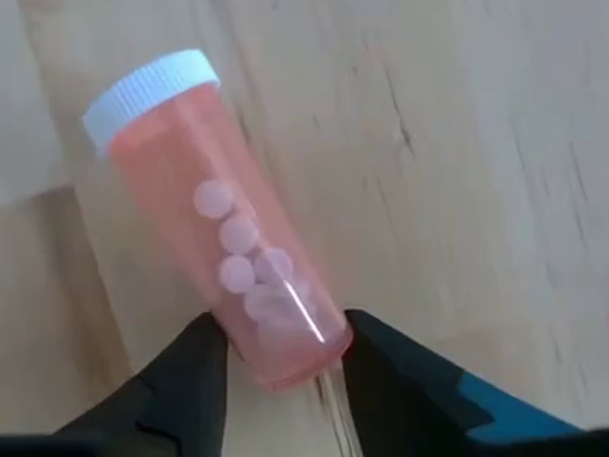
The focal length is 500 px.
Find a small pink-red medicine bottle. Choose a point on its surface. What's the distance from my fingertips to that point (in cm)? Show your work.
Where the fingertips would meet: pixel (292, 330), depth ≈ 10.9 cm
Small pink-red medicine bottle: pixel (160, 123), depth ≈ 8.5 cm
Forward = object depth − fingertip depth = 8.5 − 10.9 = -2.4 cm
Right of the fingertips ≈ -2.5 cm
Down from the fingertips ≈ -3.9 cm
Straight-line distance = √(forward² + right² + down²) = √((-2.4)² + (-2.5)² + (-3.9)²) = 5.2 cm
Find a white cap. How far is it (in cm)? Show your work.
Location: (180, 70)
Edges: (87, 131), (207, 59)
Span in the image = √((207 − 87)² + (131 − 59)²) = 140 px
Real span ≈ 2.5 cm
Depth = focal length × real span ÷ span in the image = 500 × 2.5 ÷ 140 = 8.9 cm
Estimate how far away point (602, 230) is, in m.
0.103
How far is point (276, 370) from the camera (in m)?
0.091
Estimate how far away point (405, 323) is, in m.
0.107
